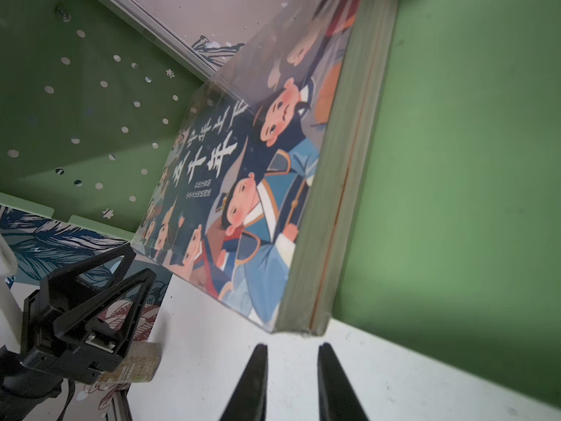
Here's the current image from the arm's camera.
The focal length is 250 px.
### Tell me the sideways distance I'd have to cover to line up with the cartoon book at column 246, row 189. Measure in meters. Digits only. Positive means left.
+0.020

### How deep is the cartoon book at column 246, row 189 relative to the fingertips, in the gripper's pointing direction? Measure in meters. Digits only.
0.045

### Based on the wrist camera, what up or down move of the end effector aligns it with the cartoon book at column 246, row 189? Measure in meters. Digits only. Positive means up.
+0.046

